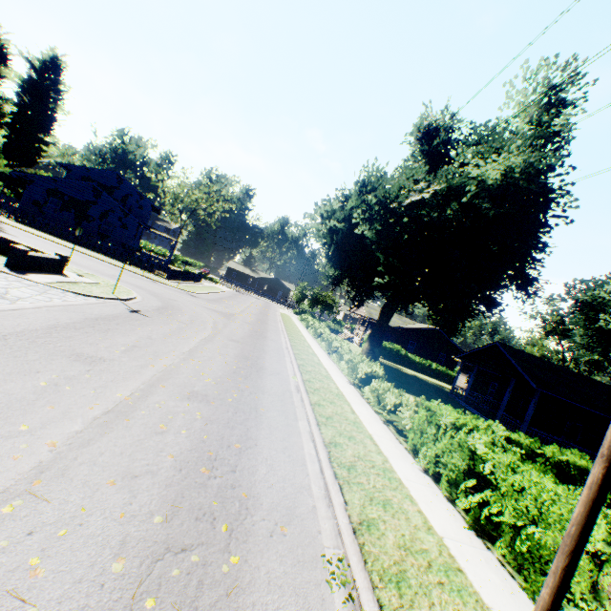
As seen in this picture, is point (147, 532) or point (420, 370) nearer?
point (147, 532)

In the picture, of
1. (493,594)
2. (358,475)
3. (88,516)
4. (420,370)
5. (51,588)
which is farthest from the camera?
(420,370)

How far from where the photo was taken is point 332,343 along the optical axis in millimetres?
23578

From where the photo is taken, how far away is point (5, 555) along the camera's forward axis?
2816mm

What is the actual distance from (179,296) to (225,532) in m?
21.4

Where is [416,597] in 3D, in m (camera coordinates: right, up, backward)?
(1.48, -3.88, -4.06)

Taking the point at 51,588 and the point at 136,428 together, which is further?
the point at 136,428

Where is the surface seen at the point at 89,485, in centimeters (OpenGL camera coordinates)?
(-276, -229, -389)

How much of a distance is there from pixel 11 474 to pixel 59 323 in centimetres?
642

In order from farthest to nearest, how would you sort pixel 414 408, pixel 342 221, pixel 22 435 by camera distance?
pixel 342 221 > pixel 414 408 > pixel 22 435

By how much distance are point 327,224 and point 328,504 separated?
2339cm

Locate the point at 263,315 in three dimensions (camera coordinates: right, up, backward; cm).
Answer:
(-469, -113, -3450)

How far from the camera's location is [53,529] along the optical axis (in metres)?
3.21

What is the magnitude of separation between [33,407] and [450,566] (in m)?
7.17

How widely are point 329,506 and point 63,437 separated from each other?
14.5 feet

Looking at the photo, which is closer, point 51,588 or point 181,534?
point 51,588

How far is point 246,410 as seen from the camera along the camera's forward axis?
26.2 feet

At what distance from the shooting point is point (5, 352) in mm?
6133

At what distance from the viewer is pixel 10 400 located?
484 cm

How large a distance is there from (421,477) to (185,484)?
607 centimetres

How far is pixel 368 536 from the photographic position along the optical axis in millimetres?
4883

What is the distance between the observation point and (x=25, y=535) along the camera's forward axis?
304cm

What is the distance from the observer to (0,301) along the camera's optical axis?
28.2 ft
